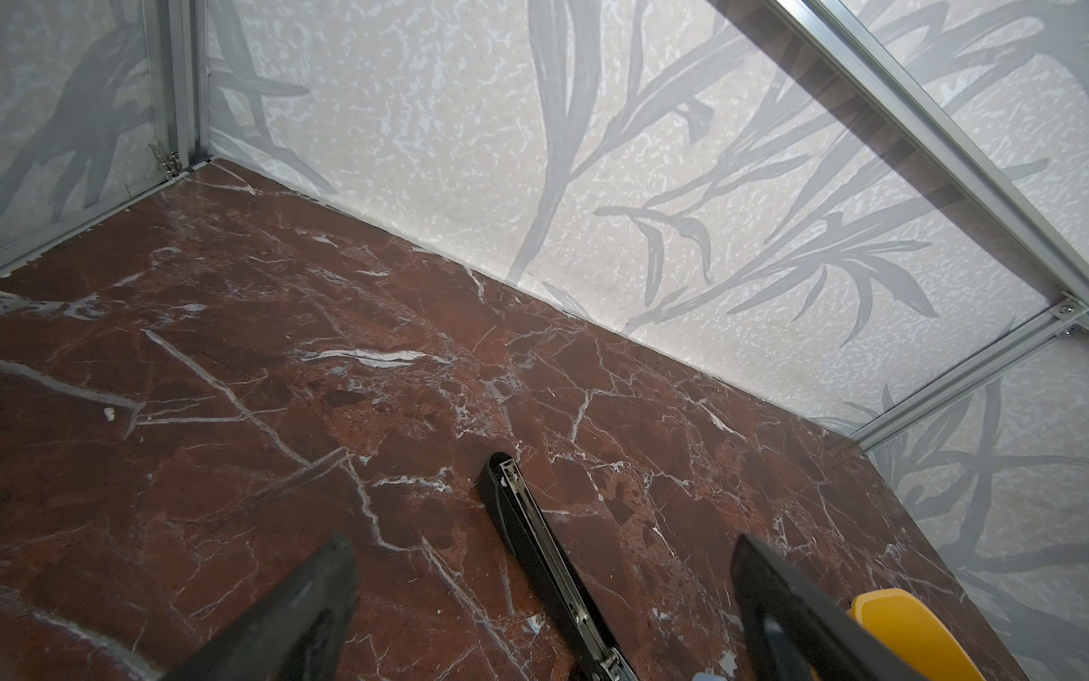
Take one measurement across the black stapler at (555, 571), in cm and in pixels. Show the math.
True span ≈ 3.0 cm
Edges: (532, 585), (571, 563)
Span in the image = √((571 − 532)² + (585 − 563)²) = 45 px
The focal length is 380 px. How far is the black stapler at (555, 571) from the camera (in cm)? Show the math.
Distance from the camera = focal length × true span / span in the image = 380 × 3.0 / 45 = 25.3 cm
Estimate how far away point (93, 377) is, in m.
0.226
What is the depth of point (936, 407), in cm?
72.7
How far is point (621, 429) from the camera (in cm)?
43.1
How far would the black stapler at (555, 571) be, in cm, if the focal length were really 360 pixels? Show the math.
Distance from the camera = focal length × true span / span in the image = 360 × 3.0 / 45 = 24.0 cm
